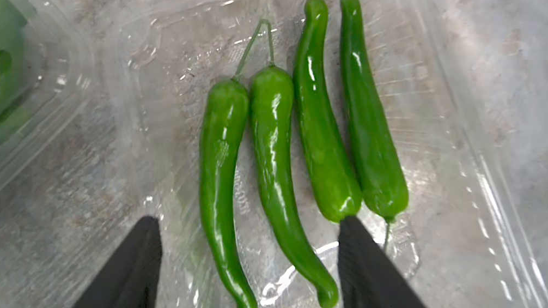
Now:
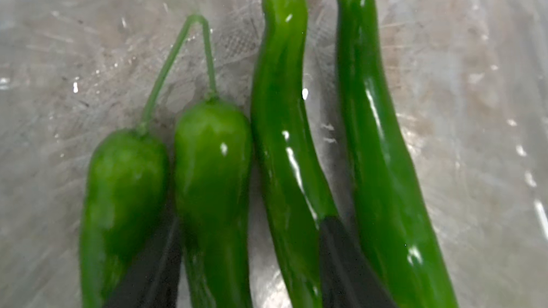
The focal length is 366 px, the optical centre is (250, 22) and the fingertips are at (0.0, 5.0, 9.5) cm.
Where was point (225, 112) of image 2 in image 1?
[280, 71]
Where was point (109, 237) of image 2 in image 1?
[223, 132]
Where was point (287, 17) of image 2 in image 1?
[317, 15]
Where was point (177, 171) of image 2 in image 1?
[254, 101]
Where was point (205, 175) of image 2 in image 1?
[271, 103]
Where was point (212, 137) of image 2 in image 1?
[274, 83]
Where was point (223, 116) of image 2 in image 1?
[279, 73]
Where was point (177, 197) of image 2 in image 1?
[250, 119]
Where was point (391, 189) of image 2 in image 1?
[367, 124]
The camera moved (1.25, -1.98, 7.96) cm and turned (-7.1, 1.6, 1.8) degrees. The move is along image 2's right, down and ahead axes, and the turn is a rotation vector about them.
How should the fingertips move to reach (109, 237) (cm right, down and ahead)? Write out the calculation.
Match in image 1: (223, 132)
Lens distortion: small
Without the rotation = (223, 132) rotated by (7.1, -1.6, -1.8) degrees = (216, 85)
Shift in y = 85 − 237 = -152 px
Pixels from centre = 85 − 22 = 63 px
Depth = (focal length × move down − pixels from centre × move ahead) ÷ shift = (366 × (-1.98) − 63 × 7.96) ÷ (-152) = (-724.68 − 501.48) ÷ (-152) = -1226.16 ÷ (-152) = 8.1 cm
Right of the camera ≈ -3.1 cm
Down from the camera ≈ 4.5 cm
Offset = (right, down, depth) − fingertips = (-3.1, 4.5, 8.1) − (0.0, 5.0, 9.5) = (-3.1, -0.5, -1.4) cm
Between the fingers? maybe
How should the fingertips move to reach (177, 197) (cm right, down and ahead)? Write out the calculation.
Match in image 1: (250, 119)
Lens distortion: small
Without the rotation = (250, 119) rotated by (7.1, -1.6, -1.8) degrees = (242, 72)
Shift in y = 72 − 197 = -125 px
Pixels from centre = 72 − 22 = 50 px
Depth = (focal length × move down − pixels from centre × move ahead) ÷ shift = (366 × (-1.98) − 50 × 7.96) ÷ (-125) = (-724.68 − 398) ÷ (-125) = -1122.68 ÷ (-125) = 9.0 cm
Right of the camera ≈ -1.8 cm
Down from the camera ≈ 4.0 cm
Offset = (right, down, depth) − fingertips = (-1.8, 4.0, 9.0) − (0.0, 5.0, 9.5) = (-1.8, -1.0, -0.5) cm
Between the fingers? maybe
